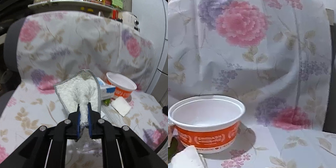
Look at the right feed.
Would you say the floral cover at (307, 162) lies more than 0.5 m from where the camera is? nope
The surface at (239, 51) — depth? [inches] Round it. ~14 in
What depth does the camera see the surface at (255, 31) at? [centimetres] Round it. ~36 cm
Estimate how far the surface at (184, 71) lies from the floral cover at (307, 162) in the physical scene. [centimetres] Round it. ~30 cm
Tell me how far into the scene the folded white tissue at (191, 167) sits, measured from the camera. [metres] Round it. ~0.22 m
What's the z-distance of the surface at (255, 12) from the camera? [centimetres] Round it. ~36 cm
